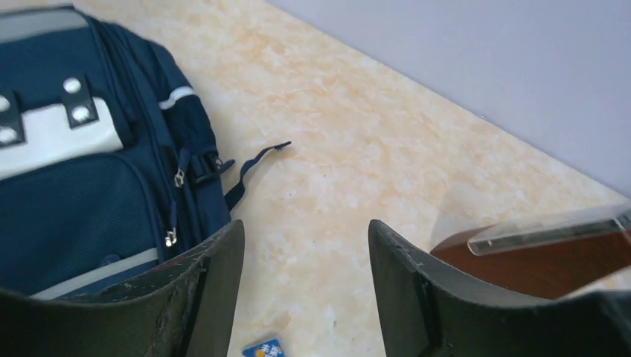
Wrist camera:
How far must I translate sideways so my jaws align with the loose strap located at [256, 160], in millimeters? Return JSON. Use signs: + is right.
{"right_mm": -71}

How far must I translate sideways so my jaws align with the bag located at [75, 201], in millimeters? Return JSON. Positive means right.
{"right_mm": -194}

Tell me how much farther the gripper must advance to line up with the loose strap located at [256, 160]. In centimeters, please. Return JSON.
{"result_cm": 20.8}

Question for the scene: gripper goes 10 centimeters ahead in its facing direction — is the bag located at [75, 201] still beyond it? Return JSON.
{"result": false}

